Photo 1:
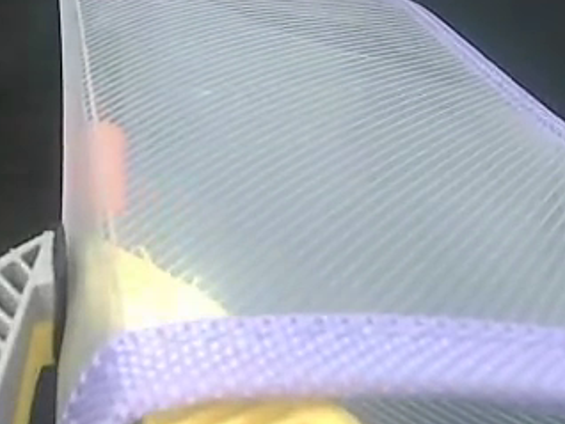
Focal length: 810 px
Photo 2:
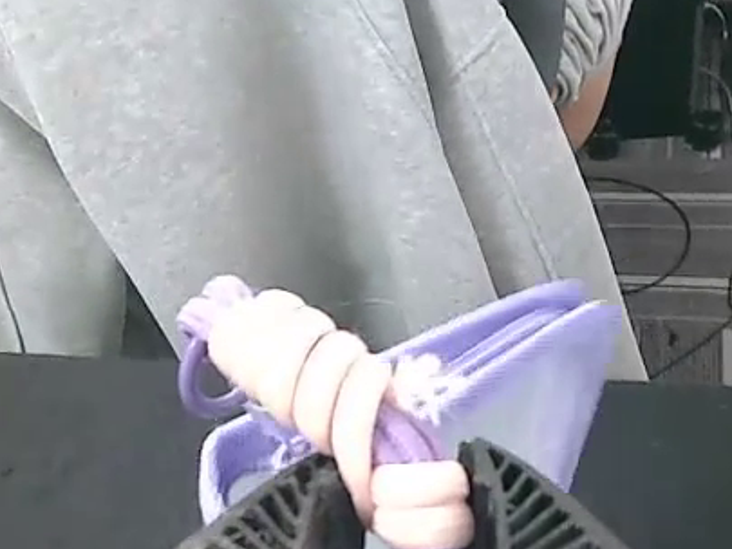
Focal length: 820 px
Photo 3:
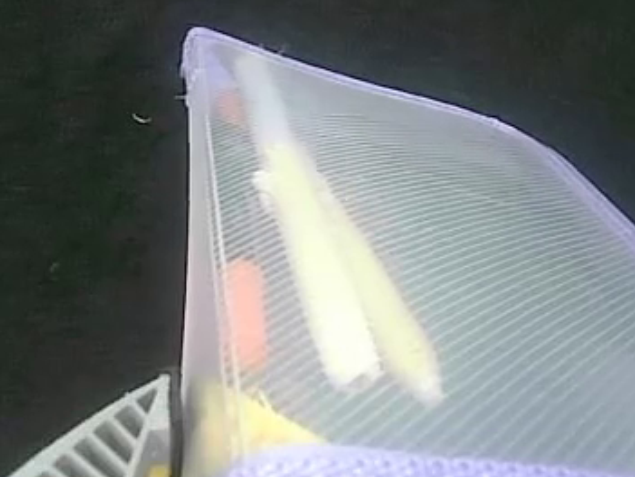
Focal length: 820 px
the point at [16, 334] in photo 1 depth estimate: 4 inches
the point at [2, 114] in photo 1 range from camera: 9 inches
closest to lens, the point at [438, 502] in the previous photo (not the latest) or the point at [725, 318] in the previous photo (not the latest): the point at [438, 502] in the previous photo (not the latest)
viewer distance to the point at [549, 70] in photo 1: 13 inches
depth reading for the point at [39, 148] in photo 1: 9 inches
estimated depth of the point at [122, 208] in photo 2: 23 inches
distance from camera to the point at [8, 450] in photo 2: 20 inches
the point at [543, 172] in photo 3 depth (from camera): 11 inches
